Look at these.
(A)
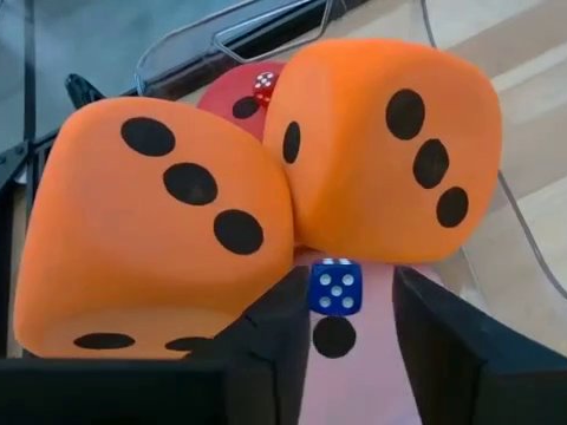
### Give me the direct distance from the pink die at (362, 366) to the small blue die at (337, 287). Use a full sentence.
Measured in 3D, the distance from the pink die at (362, 366) to the small blue die at (337, 287) is 5.3 cm.

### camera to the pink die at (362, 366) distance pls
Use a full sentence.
As far as I can tell, the pink die at (362, 366) is 13.8 cm from the camera.

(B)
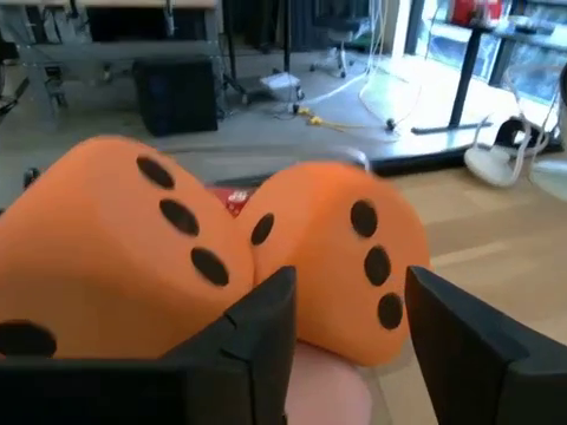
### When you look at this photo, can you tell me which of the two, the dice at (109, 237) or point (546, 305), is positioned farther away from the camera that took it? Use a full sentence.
Between the dice at (109, 237) and point (546, 305), the greater distance from the camera belongs to point (546, 305).

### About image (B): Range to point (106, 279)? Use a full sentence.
Measured from the camera, point (106, 279) is 11.9 cm away.

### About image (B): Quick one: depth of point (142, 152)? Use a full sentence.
Point (142, 152) has a depth from the camera of 16.4 cm.

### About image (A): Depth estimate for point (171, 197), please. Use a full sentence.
The scene depth at point (171, 197) is 13.1 cm.

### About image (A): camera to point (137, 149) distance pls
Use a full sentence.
The camera sees point (137, 149) at a depth of 13.4 cm.

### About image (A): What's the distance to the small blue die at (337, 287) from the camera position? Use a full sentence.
The small blue die at (337, 287) is at a depth of 10.3 cm.

